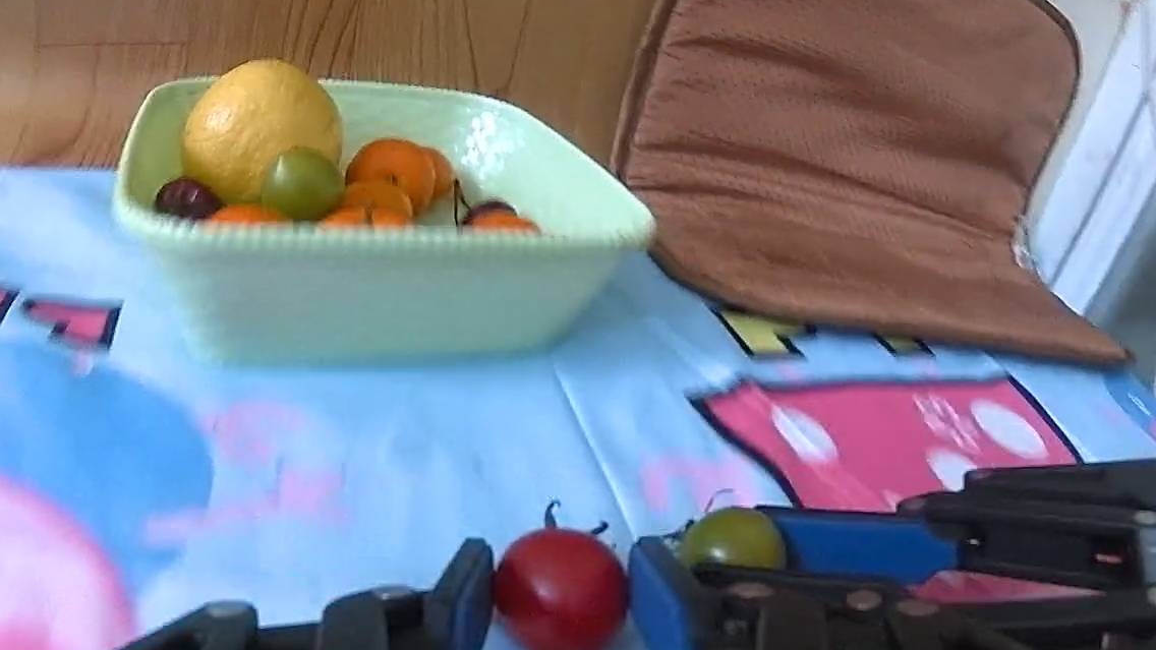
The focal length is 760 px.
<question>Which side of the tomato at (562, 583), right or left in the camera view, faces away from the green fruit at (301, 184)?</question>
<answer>right</answer>
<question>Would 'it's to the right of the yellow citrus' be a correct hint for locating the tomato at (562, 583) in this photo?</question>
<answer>yes</answer>
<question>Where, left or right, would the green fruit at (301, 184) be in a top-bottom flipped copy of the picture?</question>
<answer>left</answer>
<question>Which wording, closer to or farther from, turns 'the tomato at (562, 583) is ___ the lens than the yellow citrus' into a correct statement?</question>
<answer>closer to</answer>
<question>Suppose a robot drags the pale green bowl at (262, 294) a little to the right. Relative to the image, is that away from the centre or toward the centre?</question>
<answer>toward the centre</answer>
